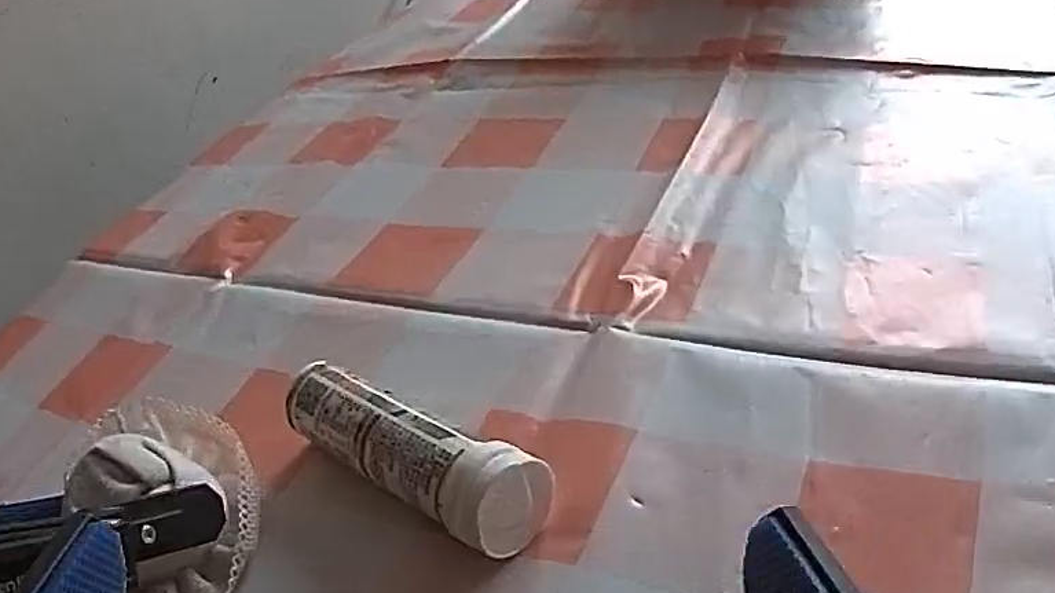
[request] Can you estimate how wide the white-capped tube actually is? [cm]
[reply] 2.7 cm
[request] please estimate depth for the white-capped tube
[cm]
[reply] 23.3 cm
